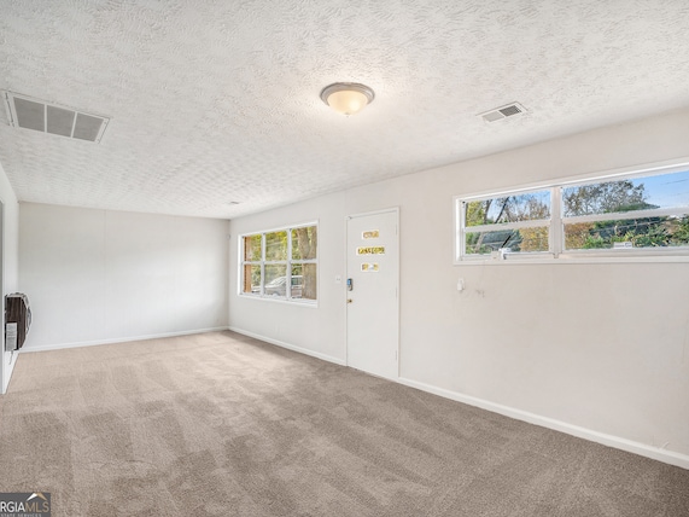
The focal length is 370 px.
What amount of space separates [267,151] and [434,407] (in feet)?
9.76

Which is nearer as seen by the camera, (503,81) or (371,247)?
(503,81)

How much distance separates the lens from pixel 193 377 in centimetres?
473

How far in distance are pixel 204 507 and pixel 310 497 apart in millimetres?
604

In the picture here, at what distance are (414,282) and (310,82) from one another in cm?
260

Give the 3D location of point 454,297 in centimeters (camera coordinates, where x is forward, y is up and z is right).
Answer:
(381, -41, 115)

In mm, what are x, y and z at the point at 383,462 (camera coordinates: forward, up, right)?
(2610, -1445, 277)

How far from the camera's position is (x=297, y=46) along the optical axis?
1870 millimetres

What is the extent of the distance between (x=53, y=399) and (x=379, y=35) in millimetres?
4648

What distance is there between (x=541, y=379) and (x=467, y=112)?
2330 mm

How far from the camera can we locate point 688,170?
2.54 meters

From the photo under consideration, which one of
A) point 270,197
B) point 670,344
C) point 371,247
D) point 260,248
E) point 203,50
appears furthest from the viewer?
point 260,248

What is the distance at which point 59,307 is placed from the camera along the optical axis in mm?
6465

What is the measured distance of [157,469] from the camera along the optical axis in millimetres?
2569

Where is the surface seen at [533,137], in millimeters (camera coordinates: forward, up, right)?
(3073, 1032, 1614)

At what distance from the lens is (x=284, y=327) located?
21.2 ft

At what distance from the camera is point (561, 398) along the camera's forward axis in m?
3.03

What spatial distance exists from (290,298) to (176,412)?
3.05 m

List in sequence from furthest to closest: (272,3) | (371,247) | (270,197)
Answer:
1. (270,197)
2. (371,247)
3. (272,3)

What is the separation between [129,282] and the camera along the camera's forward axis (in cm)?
712

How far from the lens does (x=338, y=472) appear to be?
2.48m

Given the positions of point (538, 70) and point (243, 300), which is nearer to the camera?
point (538, 70)

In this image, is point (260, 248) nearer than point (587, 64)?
No
